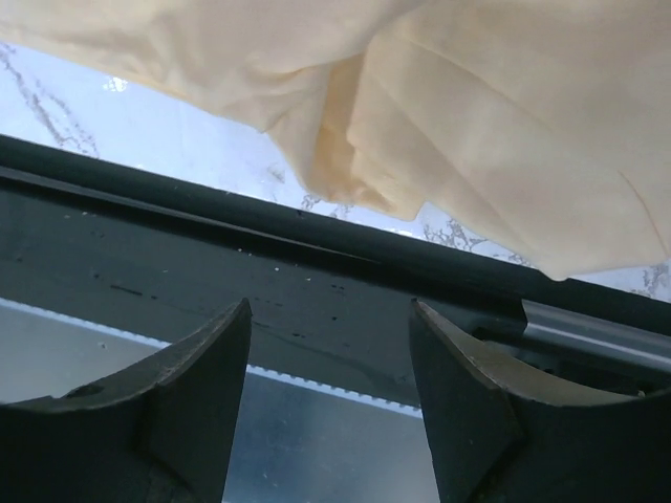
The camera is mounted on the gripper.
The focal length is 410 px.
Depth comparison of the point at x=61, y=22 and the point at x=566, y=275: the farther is the point at x=566, y=275.
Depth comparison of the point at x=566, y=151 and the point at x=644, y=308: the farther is the point at x=644, y=308.
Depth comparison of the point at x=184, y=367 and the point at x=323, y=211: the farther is the point at x=323, y=211.
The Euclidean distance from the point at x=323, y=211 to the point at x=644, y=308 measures 19 centimetres.
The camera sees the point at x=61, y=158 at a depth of 23 centimetres.
